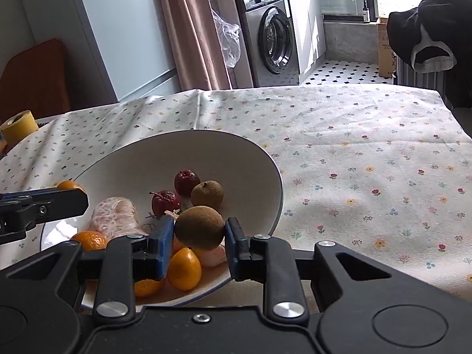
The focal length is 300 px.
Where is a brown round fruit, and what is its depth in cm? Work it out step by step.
Position in the image: (200, 224)
Edge pixels: (199, 206), (199, 249)
Span in the image = 249 − 206 = 43 px
Actual span ≈ 2.0 cm
Depth = focal length × actual span / span in the image = 300 × 2.0 / 43 = 14.0 cm
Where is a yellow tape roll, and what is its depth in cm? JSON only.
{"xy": [21, 124], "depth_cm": 52.0}
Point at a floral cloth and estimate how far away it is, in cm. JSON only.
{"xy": [383, 175], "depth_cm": 23.6}
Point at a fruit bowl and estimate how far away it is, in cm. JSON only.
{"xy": [144, 166], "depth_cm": 30.7}
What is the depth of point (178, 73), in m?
1.242
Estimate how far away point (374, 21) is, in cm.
208.8
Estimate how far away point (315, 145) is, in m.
0.302
